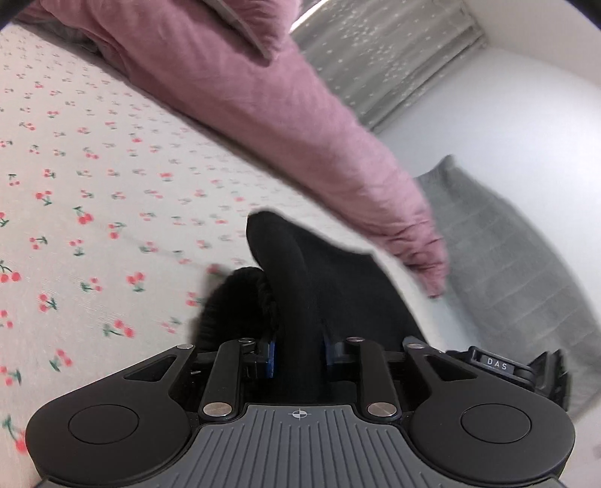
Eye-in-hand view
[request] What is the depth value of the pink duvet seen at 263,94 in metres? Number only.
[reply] 0.396
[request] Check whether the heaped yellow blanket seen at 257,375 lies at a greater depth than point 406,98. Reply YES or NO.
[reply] Can't see any heaped yellow blanket
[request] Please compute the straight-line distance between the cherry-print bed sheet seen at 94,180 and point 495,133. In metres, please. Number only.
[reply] 2.117
